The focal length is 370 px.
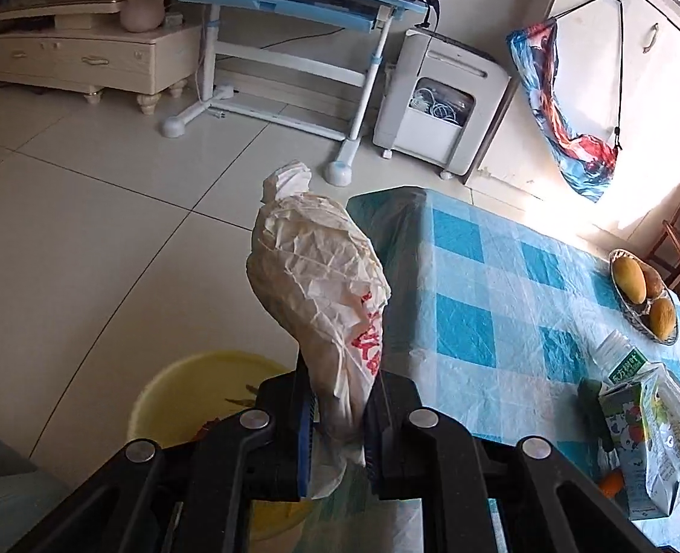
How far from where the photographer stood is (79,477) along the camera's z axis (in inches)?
16.83

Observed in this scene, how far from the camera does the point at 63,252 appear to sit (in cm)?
69.4

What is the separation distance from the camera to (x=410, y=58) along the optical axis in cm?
97.3

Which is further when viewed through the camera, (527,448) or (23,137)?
(23,137)

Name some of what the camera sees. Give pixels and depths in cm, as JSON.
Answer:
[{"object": "crumpled plastic bag", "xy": [327, 296], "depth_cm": 9.7}, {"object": "yellow basin", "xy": [188, 393], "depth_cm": 41.5}]

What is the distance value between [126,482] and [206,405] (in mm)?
461

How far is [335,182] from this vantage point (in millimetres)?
1091

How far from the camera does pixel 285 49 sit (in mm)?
1217

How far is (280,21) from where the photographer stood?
1144 mm

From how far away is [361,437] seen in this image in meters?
0.093

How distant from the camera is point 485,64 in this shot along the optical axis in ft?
3.117

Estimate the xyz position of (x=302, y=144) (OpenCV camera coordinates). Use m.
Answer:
(-0.129, -0.452, 1.220)

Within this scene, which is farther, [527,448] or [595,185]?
[595,185]

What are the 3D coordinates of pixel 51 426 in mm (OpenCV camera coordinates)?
(-493, 272, 462)

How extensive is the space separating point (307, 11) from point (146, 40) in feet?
1.915

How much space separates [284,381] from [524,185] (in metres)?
1.371

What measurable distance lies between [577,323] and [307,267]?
33.8 cm

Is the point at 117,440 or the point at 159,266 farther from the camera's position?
the point at 159,266
